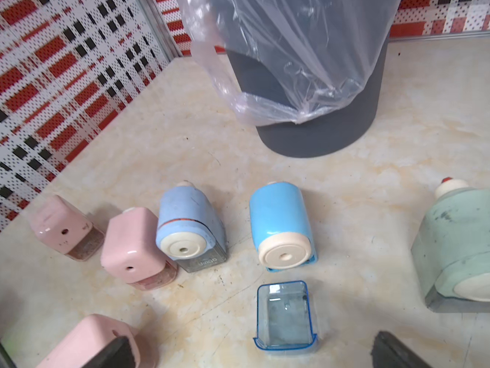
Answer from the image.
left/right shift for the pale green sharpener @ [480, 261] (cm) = right 14.8
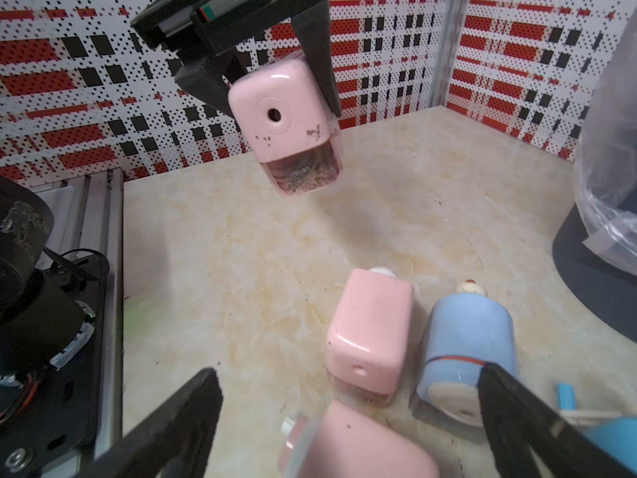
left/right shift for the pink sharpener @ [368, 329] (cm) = right 1.4
